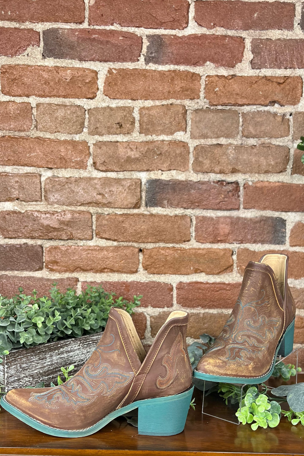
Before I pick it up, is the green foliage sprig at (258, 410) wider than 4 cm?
yes
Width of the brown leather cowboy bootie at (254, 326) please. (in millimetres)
109 mm
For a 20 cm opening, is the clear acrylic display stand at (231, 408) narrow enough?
yes
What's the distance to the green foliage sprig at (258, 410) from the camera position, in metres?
0.912 m
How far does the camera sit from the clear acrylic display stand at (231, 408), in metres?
0.981 m
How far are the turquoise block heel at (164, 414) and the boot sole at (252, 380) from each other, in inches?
5.7 in
